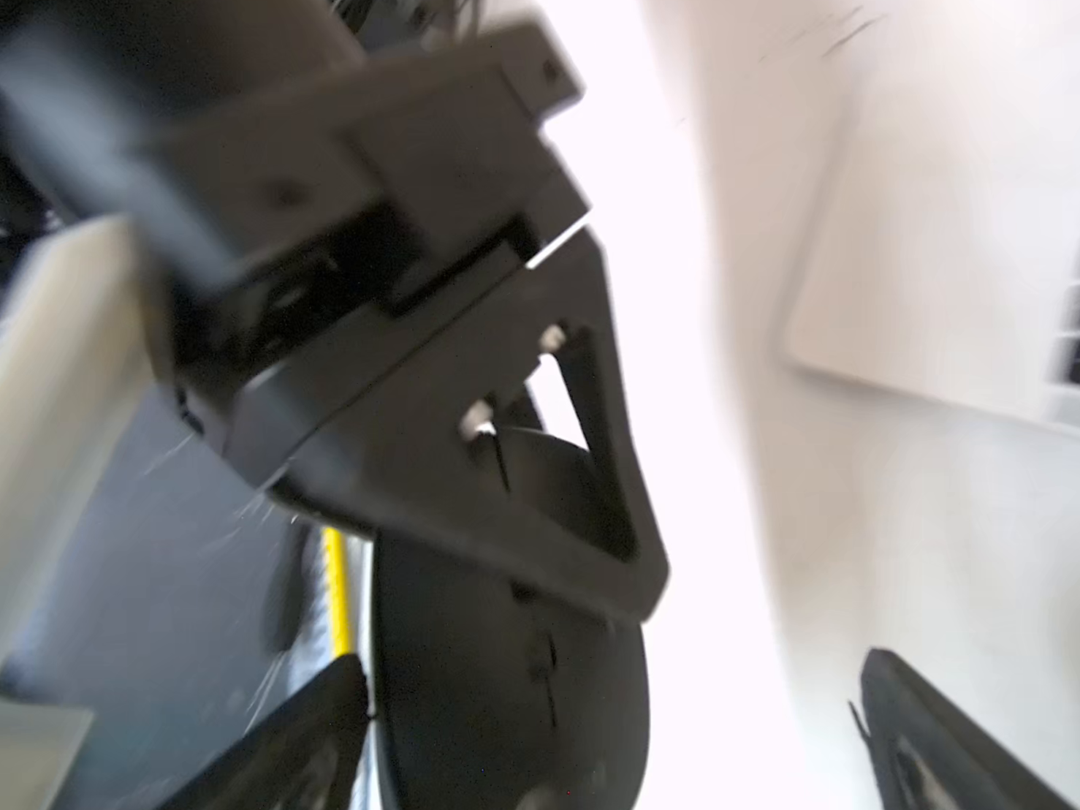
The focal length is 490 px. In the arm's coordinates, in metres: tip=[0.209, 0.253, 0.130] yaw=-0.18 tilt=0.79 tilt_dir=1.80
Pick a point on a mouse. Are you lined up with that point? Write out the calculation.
Mouse: at (500, 699)
Spot straight below the gripper: (636, 668)
Gap right in the picture: about -0.021 m
Gap up in the picture: about -0.002 m
Picture right, in the arm's axes = (cos(yaw), sin(yaw)) = (cos(-0.18), sin(-0.18)) = (0.984, -0.179)
Picture up, in the arm's axes = (-sin(yaw), cos(yaw)) = (0.179, 0.984)
Move = gap right * picture right + gap up * picture up = -0.021 * (0.984, -0.179) + (-0.002) * (0.179, 0.984) = (-0.021, 0.002) m
Target = tip + move = (0.209, 0.253) + (-0.021, 0.002) = (0.188, 0.255) m
Distance to move = sqrt((-0.021)^2 + 0.002^2) = 0.021 m
Lined up (within 0.02 m)? 0.021 >= 0.02, so no
